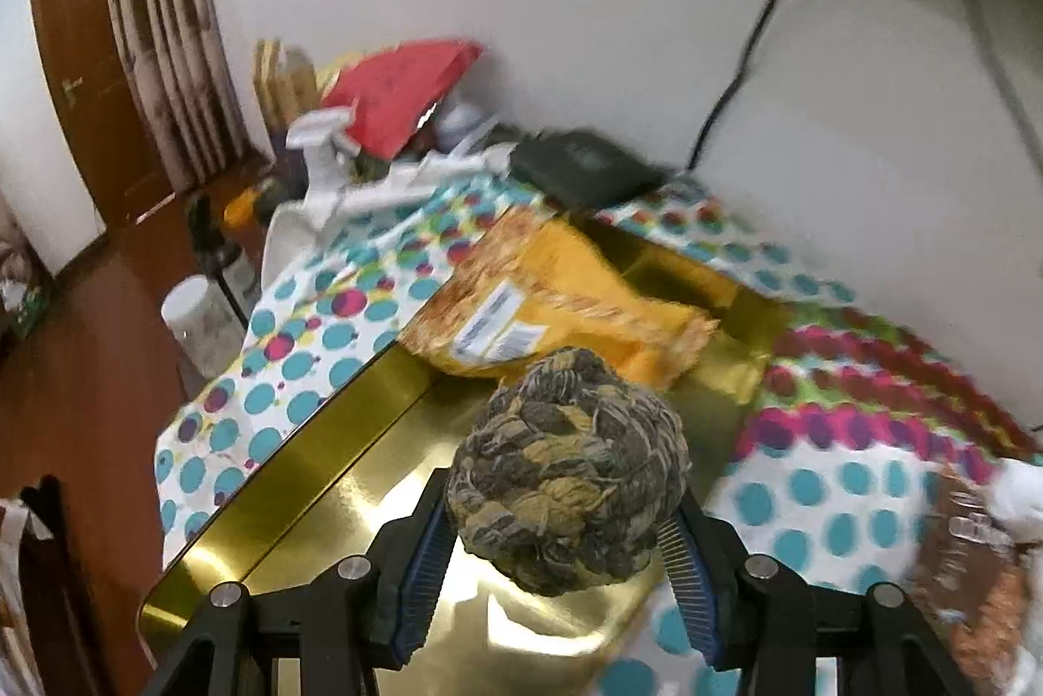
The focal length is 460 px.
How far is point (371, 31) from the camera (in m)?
0.572
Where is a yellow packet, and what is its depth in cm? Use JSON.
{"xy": [534, 290], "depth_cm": 23.0}
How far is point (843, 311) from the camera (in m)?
0.303
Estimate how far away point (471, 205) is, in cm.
36.1
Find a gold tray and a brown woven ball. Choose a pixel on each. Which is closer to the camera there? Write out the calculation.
Gold tray: at (505, 660), depth ≈ 16.8 cm
Brown woven ball: at (567, 473), depth ≈ 8.1 cm
Comparison: 8.1 < 16.8
Closer: brown woven ball
